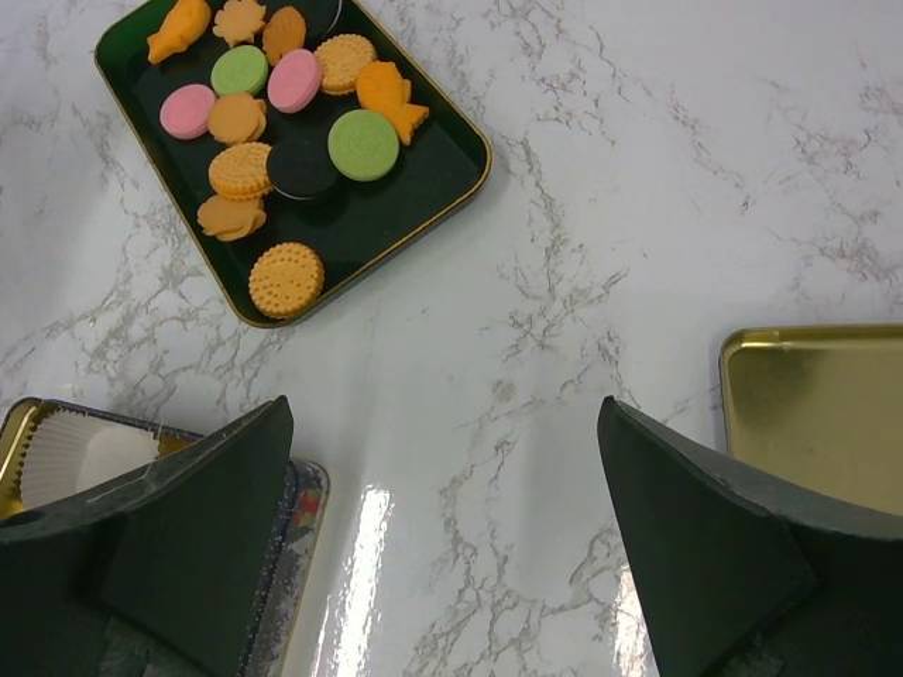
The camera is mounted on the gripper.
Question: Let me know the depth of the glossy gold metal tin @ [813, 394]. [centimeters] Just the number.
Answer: 27

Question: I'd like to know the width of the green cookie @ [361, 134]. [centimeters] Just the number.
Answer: 4

